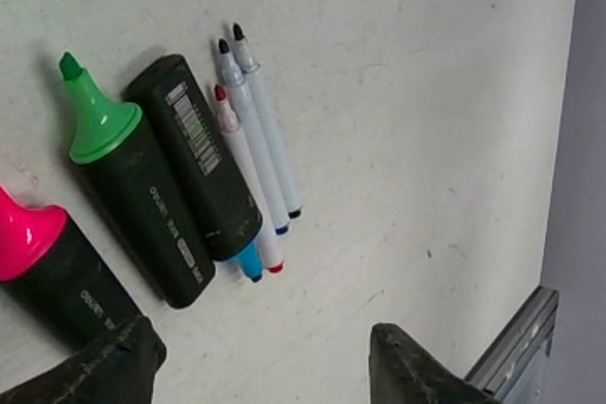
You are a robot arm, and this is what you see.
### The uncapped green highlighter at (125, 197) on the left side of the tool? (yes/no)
yes

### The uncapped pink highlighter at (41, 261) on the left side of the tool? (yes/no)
yes

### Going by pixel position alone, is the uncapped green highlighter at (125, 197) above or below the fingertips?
above

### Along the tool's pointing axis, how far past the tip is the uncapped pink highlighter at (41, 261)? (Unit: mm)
31 mm

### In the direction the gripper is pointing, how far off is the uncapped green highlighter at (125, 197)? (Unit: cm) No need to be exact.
6 cm

